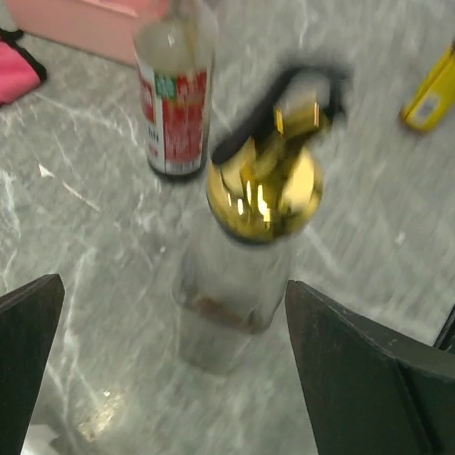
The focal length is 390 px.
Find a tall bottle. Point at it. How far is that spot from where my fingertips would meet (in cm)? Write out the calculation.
Where the fingertips would meet: pixel (173, 287), depth ≈ 14.9 cm
Tall bottle: pixel (175, 45), depth ≈ 27.0 cm
Ahead = object depth − fingertip depth = 27.0 − 14.9 = 12.1 cm
Right of the fingertips ≈ -0.3 cm
Down from the fingertips ≈ -15.4 cm
Distance = √(ahead² + right² + down²) = √(12.1² + (-0.3)² + (-15.4)²) = 19.6 cm
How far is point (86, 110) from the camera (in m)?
0.47
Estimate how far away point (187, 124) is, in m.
0.34
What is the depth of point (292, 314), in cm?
14.1
